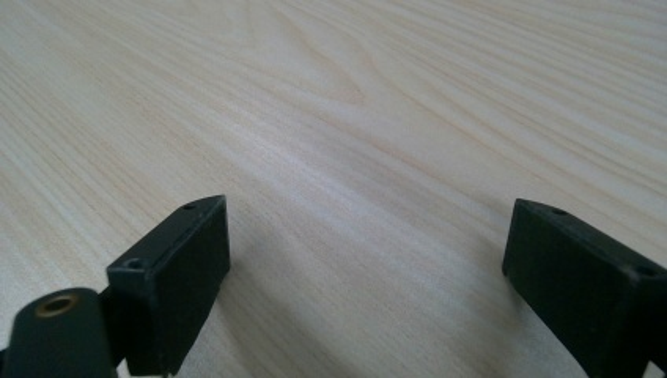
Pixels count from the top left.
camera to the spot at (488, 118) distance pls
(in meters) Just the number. 0.129
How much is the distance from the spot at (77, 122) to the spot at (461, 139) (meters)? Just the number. 0.144
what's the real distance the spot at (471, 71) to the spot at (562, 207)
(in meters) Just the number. 0.065
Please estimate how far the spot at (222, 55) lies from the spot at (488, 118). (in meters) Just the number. 0.112
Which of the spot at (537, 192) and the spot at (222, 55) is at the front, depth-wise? spot at (537, 192)
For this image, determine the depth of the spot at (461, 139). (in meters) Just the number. 0.125
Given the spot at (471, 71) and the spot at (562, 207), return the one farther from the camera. spot at (471, 71)
